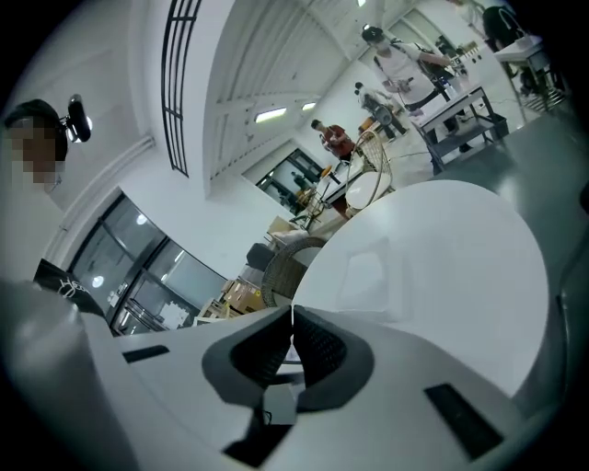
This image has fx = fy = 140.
Question: how far away is the spot at pixel 258,169 from the camera in this shot
Report lengths in meters.
Answer: 4.11

Question: Answer this for the image: the spot at pixel 217,277 closer to the camera than the spot at pixel 190,154? Answer yes or no.
Answer: no

Question: Tell me which of the spot at pixel 230,162 and the spot at pixel 266,265 is more distant from the lens.
Answer: spot at pixel 230,162

Question: How far away from the viewer does the spot at pixel 199,144 sit in meters?
Answer: 1.62

Question: In this picture, how far from the camera is the spot at pixel 256,234 in meters?
Answer: 3.25

